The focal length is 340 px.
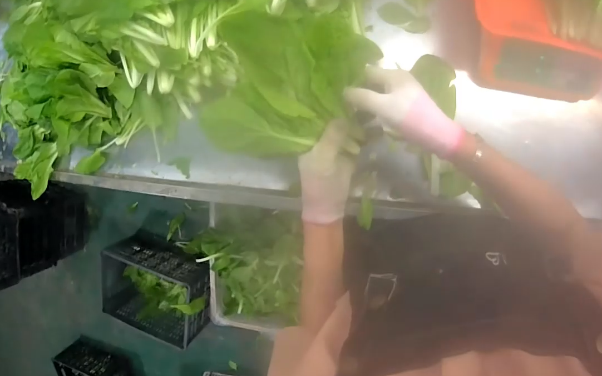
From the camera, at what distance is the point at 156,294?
137.6 cm

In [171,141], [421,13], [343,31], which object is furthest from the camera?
[171,141]

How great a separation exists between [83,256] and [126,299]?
0.394 m

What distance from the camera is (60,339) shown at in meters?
1.356

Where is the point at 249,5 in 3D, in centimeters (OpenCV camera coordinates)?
(-7.3, -25.9, 43.3)

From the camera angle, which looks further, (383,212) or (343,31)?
(383,212)

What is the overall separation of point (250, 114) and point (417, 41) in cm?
30.0

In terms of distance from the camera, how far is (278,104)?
0.344 meters

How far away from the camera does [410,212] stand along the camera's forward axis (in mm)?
487

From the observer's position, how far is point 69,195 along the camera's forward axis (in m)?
1.355

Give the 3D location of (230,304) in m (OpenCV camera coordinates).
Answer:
(-0.251, 0.415, 1.159)

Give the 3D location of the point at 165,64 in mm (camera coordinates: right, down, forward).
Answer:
(-196, -179, 446)

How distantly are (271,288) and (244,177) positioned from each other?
0.660 meters

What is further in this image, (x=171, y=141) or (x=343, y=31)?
(x=171, y=141)

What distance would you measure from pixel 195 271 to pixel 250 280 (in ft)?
0.935

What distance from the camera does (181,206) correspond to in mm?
1399

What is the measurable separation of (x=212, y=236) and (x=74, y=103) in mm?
691

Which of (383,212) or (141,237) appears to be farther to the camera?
(141,237)

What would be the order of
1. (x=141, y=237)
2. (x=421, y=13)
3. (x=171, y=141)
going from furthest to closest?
(x=141, y=237)
(x=171, y=141)
(x=421, y=13)

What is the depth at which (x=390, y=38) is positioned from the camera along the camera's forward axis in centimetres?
47.6

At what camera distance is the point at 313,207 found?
402mm

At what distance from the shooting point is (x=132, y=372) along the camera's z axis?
1472 mm

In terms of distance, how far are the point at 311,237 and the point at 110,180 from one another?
40.0 centimetres
